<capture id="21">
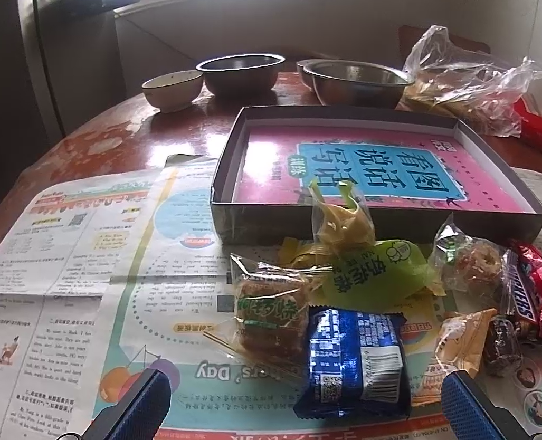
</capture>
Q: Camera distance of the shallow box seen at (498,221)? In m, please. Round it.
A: 0.23 meters.
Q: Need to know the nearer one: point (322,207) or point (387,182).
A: Point (322,207).
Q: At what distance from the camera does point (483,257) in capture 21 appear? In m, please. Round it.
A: 0.19 meters.
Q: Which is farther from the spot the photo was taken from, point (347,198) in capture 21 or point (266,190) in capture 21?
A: Point (266,190) in capture 21.
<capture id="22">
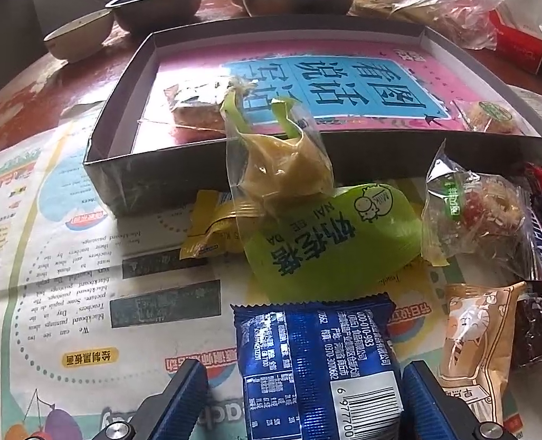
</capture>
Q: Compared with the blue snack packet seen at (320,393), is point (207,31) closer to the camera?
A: No.
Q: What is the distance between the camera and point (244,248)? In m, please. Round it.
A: 0.13 meters.
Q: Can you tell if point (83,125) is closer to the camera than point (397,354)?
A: No.
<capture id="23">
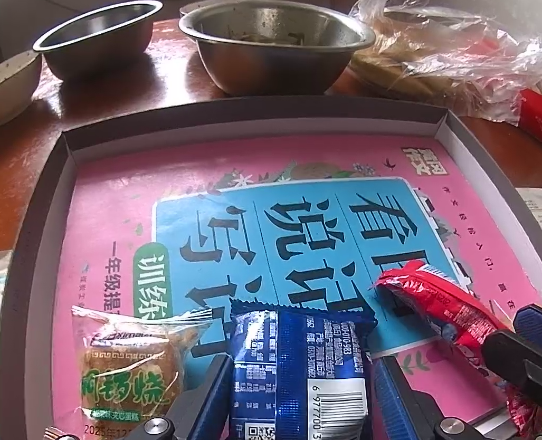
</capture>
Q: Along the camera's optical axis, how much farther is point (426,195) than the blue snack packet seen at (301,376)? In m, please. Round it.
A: 0.11 meters.
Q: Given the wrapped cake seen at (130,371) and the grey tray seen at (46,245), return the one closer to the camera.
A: The wrapped cake.
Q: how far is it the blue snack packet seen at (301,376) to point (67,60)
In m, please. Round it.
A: 0.38 meters.
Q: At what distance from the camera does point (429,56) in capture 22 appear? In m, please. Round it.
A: 0.30 meters.
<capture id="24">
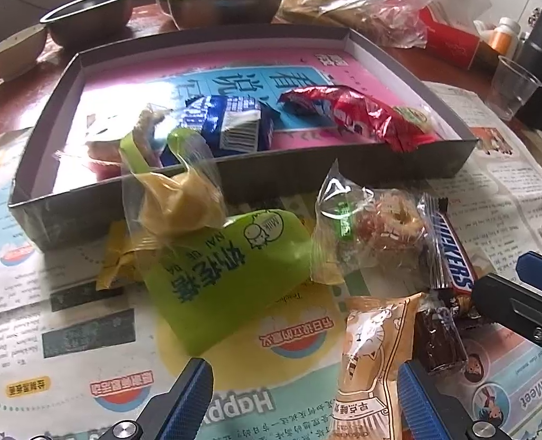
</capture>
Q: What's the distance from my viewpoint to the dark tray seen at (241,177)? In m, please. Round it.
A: 0.17 meters.
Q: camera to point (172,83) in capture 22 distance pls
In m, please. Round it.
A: 0.25 meters.
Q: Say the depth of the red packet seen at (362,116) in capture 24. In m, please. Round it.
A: 0.20 meters.
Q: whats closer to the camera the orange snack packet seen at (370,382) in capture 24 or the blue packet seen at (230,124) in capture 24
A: The orange snack packet.
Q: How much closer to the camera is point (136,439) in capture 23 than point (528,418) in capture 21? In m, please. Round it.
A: 0.06 meters.
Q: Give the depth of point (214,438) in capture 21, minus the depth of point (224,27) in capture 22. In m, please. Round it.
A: -0.15 meters.
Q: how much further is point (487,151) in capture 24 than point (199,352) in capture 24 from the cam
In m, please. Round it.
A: 0.14 meters.
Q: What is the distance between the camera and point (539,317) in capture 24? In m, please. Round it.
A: 0.09 meters.
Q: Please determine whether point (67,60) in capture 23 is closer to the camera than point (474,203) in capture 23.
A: No.
